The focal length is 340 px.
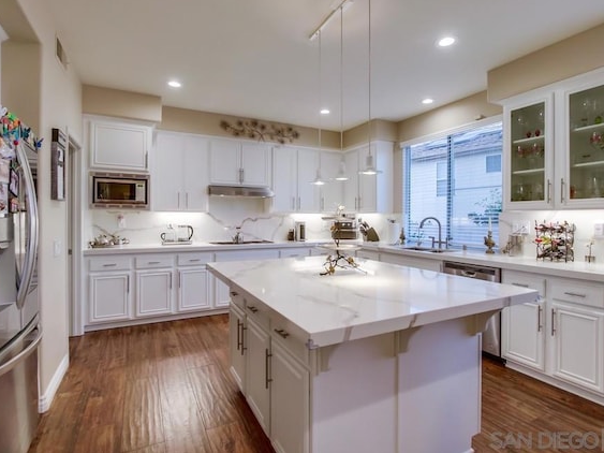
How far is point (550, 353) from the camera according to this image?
2.57 meters

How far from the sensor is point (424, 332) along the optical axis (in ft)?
5.38

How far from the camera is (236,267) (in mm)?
2465

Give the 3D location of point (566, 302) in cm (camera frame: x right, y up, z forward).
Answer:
(196, -56, 248)

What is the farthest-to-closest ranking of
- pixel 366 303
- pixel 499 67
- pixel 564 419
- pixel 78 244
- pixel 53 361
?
pixel 78 244, pixel 499 67, pixel 53 361, pixel 564 419, pixel 366 303

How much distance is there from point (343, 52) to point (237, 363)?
8.77ft

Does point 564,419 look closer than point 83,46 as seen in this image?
Yes

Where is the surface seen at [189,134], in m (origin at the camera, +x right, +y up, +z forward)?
(-1.50, 1.22, 4.62)

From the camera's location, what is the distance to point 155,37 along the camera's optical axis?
2.79 metres

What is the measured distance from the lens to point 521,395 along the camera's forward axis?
2459 mm

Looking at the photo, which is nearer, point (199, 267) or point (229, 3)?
point (229, 3)

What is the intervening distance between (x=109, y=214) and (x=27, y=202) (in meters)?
2.73

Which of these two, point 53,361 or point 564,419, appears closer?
point 564,419

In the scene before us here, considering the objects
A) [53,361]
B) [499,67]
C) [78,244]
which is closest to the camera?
[53,361]

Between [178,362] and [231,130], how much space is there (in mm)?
3108

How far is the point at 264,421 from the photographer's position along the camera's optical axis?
1984mm

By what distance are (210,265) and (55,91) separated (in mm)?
1764

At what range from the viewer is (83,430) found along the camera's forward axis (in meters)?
2.14

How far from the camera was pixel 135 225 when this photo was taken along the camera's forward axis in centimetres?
452

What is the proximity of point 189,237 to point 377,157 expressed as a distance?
2.88m

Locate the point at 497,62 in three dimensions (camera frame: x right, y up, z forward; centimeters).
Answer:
(179, 150, 309)

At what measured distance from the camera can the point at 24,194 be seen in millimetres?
1796

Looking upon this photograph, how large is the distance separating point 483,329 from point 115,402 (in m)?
2.46
